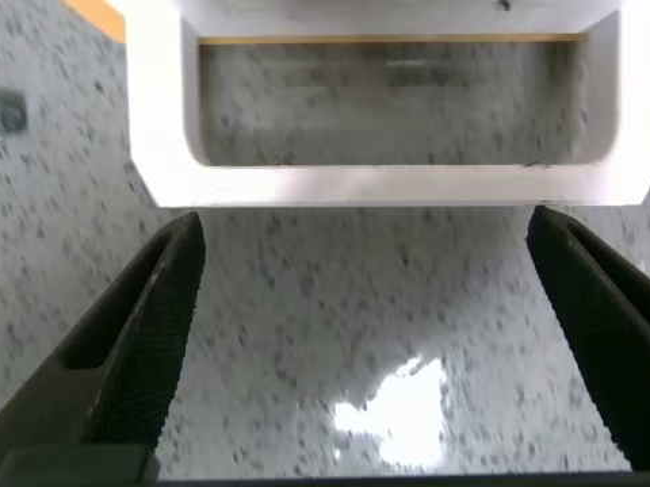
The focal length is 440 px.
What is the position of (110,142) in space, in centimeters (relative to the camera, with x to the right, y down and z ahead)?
(-7.9, -3.7, 16.1)

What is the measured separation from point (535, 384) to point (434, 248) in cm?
6.4

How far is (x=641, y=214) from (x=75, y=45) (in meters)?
0.216

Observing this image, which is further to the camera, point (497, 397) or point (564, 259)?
point (497, 397)

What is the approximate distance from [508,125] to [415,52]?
43mm

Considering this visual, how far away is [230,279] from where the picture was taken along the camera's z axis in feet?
0.533

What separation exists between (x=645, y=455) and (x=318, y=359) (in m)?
0.106

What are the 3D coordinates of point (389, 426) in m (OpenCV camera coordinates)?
(0.024, 0.069, 0.164)

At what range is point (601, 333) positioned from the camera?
8.6cm

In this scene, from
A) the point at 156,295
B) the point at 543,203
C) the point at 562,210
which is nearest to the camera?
the point at 156,295

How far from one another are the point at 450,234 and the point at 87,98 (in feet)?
0.467

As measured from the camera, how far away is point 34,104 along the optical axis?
0.530 feet

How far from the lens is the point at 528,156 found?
15.7 cm

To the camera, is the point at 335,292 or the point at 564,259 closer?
the point at 564,259

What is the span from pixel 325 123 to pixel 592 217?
10.3 cm

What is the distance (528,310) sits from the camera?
160mm

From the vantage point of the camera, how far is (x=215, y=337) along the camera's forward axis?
0.537 feet

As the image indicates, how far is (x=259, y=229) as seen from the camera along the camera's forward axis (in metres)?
0.161

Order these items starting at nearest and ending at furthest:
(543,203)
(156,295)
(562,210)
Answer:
(156,295) < (543,203) < (562,210)

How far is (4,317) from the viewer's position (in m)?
0.166

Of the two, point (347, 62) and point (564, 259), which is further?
point (347, 62)

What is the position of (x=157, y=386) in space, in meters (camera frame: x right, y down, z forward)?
(-0.032, 0.028, 0.085)

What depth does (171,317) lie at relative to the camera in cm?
9.3
